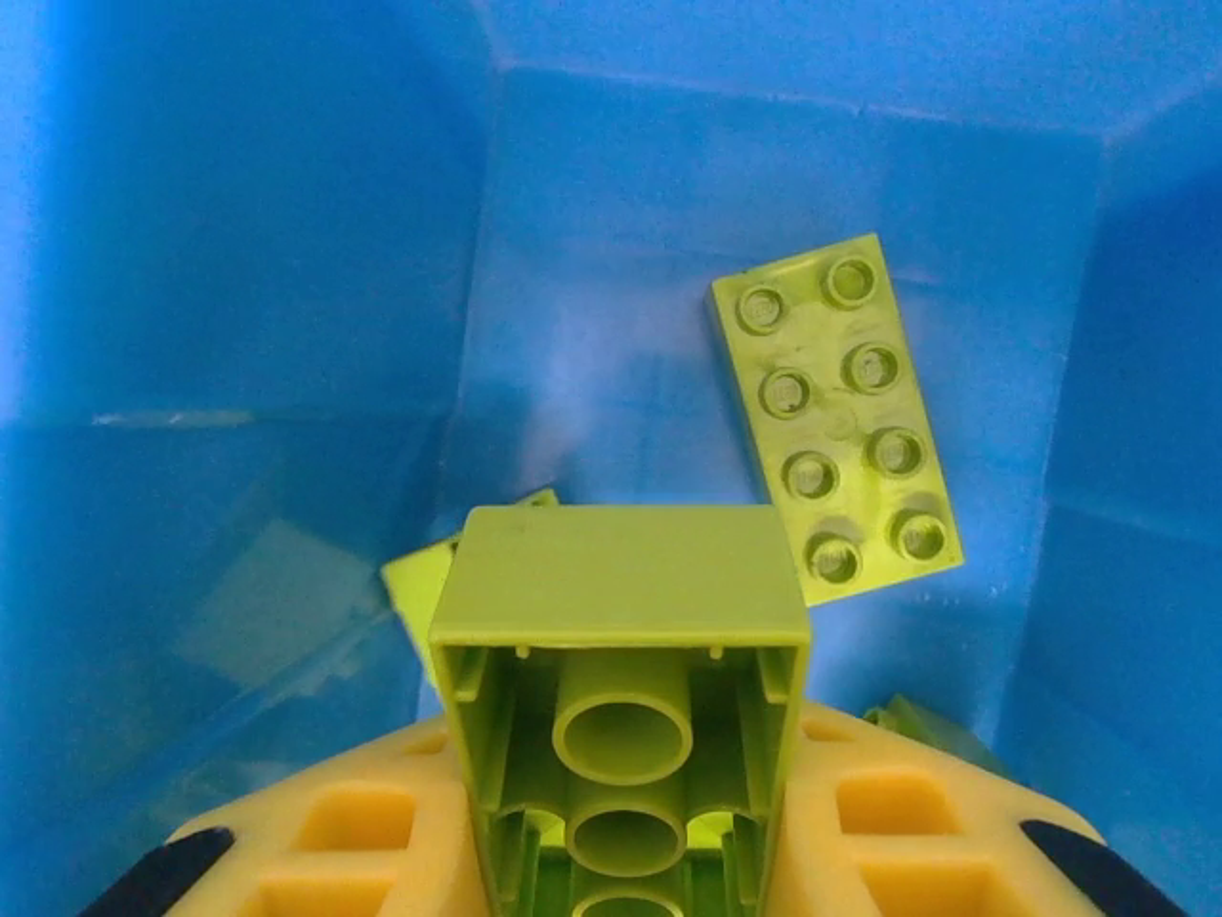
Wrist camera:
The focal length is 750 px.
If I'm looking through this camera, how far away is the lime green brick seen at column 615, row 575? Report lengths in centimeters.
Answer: About 6.8 centimeters
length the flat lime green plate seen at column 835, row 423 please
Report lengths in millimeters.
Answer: About 63 millimeters
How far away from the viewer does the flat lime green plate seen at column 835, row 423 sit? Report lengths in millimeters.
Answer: About 136 millimeters
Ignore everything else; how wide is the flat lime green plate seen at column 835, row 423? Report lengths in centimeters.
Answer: About 3.1 centimeters
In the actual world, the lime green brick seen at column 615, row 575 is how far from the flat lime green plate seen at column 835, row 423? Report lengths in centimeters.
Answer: About 8.2 centimeters
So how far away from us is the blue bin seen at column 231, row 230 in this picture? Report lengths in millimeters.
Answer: About 78 millimeters
